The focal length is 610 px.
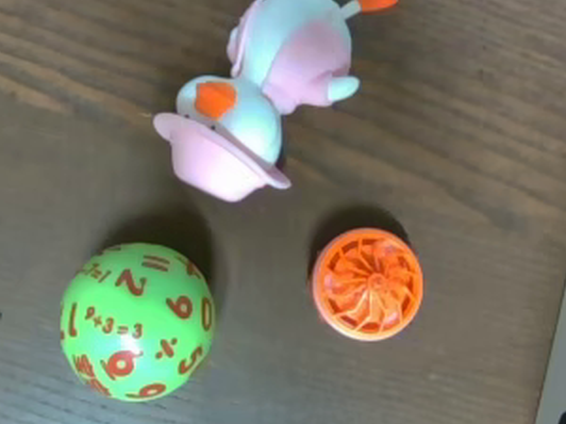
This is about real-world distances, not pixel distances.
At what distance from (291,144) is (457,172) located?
88 mm

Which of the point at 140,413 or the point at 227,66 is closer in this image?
the point at 140,413

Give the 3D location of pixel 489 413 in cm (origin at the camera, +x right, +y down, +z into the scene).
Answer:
(10.3, 10.1, 31.1)

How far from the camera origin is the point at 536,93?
336 mm

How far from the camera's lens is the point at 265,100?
26.8cm

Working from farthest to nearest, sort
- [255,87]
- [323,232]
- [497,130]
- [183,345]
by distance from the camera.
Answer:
[497,130] > [323,232] > [255,87] > [183,345]

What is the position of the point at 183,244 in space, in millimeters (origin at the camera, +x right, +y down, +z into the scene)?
(-49, 16, 298)

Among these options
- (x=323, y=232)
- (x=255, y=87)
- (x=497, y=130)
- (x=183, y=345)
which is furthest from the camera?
(x=497, y=130)

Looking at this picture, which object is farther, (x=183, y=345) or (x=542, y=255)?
(x=542, y=255)

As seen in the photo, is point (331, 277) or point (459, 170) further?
point (459, 170)

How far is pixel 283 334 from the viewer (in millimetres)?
300

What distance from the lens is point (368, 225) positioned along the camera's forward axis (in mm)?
313

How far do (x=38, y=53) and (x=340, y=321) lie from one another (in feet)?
0.646

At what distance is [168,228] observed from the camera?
298 mm

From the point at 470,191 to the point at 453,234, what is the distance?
25 mm

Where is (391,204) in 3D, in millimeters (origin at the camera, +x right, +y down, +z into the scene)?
(55, -4, 317)

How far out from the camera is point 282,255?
0.305 meters

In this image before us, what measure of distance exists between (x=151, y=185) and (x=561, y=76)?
8.90 inches

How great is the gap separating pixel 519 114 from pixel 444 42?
0.055 m

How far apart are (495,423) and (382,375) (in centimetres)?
6.3

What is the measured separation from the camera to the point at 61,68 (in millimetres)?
300

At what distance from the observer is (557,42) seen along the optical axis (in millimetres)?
342

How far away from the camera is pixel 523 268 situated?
32.3 centimetres
